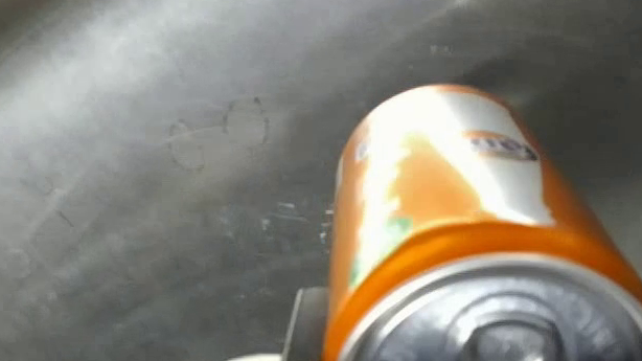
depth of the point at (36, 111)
24.9cm.

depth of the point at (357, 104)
23.9cm.

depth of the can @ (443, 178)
14.1cm.

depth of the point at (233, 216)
25.5cm.

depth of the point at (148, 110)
24.7cm.

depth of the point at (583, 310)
12.0cm.

